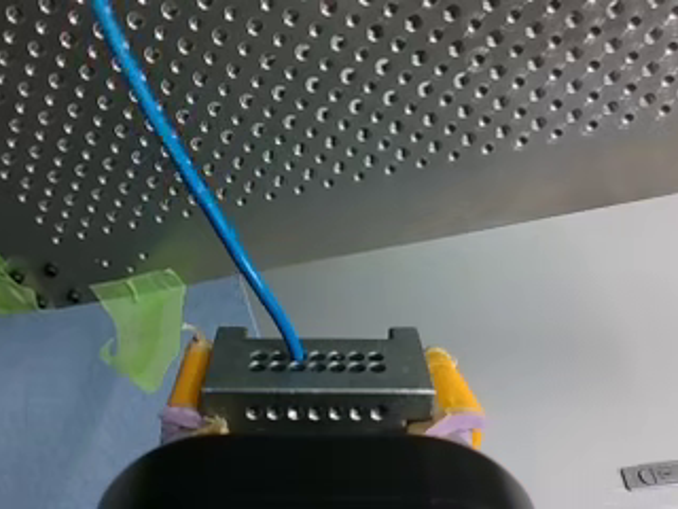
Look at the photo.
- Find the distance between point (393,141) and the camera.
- The z-distance from the camera to point (393,141) is 39.2 cm.
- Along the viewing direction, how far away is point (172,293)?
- Relative to the camera, point (172,293) sits at a depth of 48.5 cm.
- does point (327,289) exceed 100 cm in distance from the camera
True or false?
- false
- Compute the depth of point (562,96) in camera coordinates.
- By my estimate, point (562,96) is 37.3 cm from the camera.
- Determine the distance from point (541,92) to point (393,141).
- From point (541,92) to point (393,141) it is 8.8 cm.
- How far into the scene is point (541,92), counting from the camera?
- Measured from the camera, point (541,92) is 37.4 cm away.
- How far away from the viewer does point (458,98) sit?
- Measured from the camera, point (458,98) is 37.3 cm away.
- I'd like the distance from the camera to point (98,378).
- Measured from the camera, point (98,378) is 65.4 cm away.
